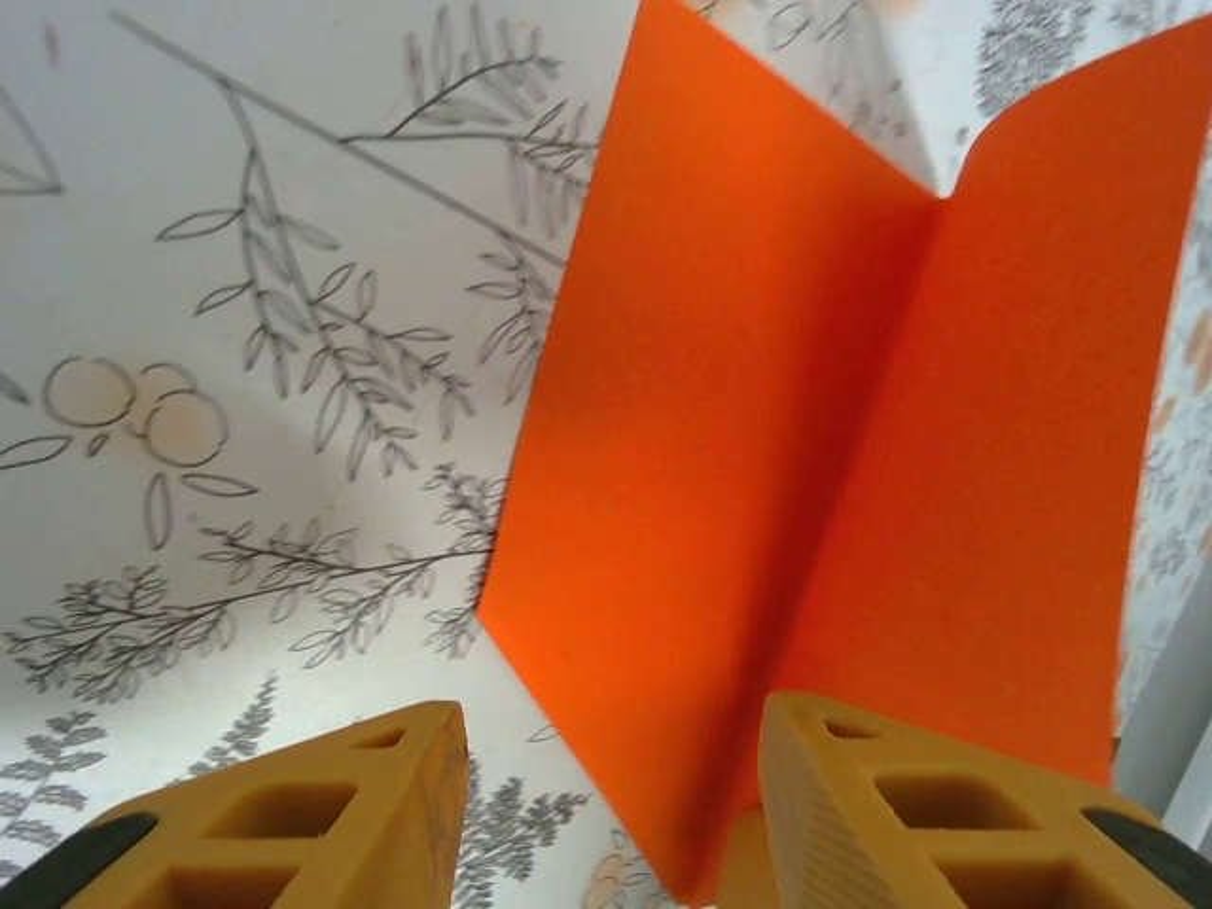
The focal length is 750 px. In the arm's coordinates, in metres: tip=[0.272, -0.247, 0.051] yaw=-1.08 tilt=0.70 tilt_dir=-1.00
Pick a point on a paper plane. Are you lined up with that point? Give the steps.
Paper plane: at (815, 436)
Going straight down, the gripper lands at: (453, 598)
Gap right in the picture ≈ 0.086 m
Gap up in the picture ≈ 0.008 m
Picture right, in the arm's axes = (cos(yaw), sin(yaw)) = (cos(-1.08), sin(-1.08)) = (0.471, -0.882)
Picture up, in the arm's axes = (-sin(yaw), cos(yaw)) = (0.882, 0.471)
Move = gap right × picture right + gap up × picture up = 0.086 × (0.471, -0.882) + 0.008 × (0.882, 0.471) = (0.048, -0.072) m
New position = tip + move = (0.272, -0.247) + (0.048, -0.072) = (0.320, -0.319) m
Distance to move = √(0.048² + (-0.072)²) = 0.087 m
Lined up (within 0.02 m)? 0.087 ≥ 0.02, so no
